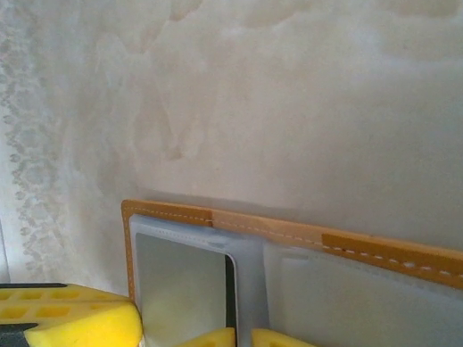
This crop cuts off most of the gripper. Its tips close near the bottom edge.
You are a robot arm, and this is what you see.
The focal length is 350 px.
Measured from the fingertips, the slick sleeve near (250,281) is 17 mm away.
